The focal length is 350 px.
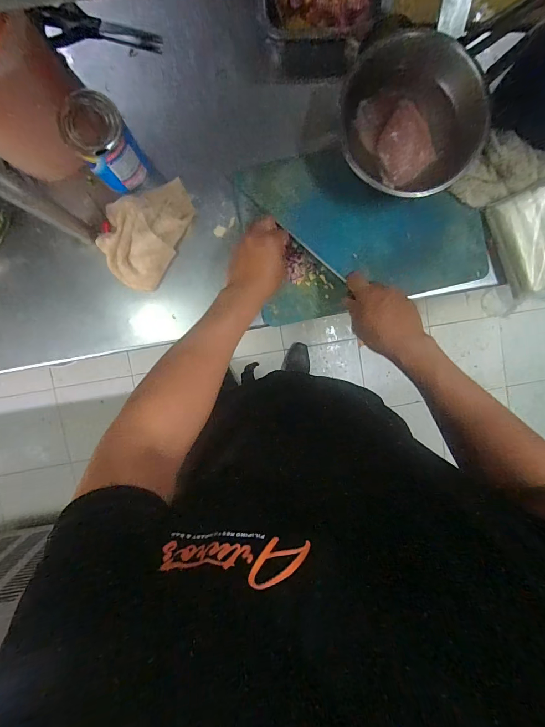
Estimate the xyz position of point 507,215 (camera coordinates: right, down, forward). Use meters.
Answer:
(0.341, -0.215, 0.505)

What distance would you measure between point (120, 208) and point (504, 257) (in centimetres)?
57.6

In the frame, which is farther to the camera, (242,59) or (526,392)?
(526,392)

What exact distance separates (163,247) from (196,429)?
0.274m

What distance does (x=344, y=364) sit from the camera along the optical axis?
1.338 metres

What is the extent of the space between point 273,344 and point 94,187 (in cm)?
87.2

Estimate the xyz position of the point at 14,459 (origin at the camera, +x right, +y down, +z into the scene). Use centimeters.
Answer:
(-93.9, 34.9, 126.2)

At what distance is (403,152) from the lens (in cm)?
47.3

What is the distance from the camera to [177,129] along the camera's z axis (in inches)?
20.39

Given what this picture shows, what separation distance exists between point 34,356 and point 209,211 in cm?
35.9

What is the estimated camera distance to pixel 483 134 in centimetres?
44.9

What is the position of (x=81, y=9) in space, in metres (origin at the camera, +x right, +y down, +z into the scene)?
(-0.262, -0.486, 0.476)

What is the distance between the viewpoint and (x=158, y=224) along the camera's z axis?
478 mm

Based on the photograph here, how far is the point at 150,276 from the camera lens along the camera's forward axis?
496mm

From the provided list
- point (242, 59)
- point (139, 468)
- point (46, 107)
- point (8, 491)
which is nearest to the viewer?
point (139, 468)

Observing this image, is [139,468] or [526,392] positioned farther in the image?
[526,392]

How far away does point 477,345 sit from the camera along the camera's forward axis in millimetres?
1338

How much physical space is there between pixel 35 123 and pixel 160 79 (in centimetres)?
18.9

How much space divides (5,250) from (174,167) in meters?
0.280

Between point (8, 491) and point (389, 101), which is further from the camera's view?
point (8, 491)

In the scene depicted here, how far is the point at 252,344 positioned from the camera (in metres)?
1.314

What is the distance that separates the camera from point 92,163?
425 millimetres

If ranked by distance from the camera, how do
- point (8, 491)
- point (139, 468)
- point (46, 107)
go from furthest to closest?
point (8, 491) > point (46, 107) > point (139, 468)
